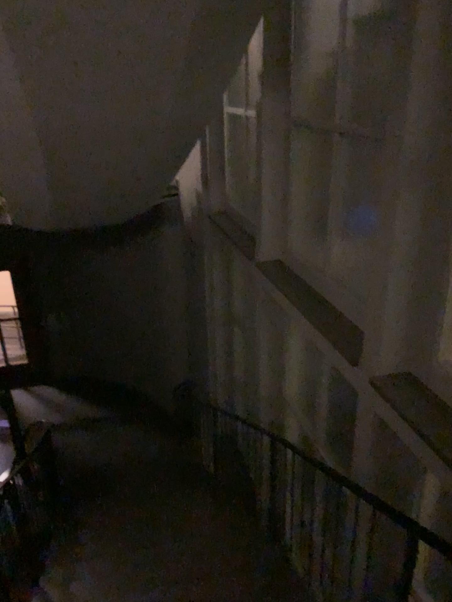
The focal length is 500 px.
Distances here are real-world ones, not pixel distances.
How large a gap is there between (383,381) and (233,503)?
2.64 meters

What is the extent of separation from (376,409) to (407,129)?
47.5 inches

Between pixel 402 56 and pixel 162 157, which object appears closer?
pixel 402 56

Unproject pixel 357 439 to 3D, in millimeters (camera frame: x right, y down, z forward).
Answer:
(645, 706, 2436)

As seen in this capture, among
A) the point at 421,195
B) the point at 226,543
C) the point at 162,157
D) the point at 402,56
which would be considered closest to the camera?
the point at 402,56

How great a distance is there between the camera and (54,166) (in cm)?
362

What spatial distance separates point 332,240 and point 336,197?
9.8 inches

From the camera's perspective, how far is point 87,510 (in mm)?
4543

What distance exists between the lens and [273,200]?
3.53 m

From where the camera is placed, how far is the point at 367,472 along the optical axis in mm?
2480

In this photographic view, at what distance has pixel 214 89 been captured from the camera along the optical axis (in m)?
3.03

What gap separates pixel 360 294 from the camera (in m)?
2.54

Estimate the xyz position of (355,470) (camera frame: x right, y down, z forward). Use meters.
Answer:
(0.65, 0.87, 2.49)

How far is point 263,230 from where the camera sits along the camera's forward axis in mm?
3631

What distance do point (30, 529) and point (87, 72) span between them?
2950 mm

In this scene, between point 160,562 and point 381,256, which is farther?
point 160,562

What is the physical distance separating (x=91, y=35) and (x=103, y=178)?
76.2 inches

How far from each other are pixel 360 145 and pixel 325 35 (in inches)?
43.3

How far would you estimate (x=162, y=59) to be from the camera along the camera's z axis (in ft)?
7.99

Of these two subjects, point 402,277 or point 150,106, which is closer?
point 402,277

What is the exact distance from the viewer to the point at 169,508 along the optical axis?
4406 mm

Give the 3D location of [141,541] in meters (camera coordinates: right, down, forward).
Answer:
(-0.63, 1.85, 3.76)

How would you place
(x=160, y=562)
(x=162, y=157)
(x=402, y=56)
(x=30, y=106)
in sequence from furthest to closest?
(x=162, y=157)
(x=160, y=562)
(x=30, y=106)
(x=402, y=56)
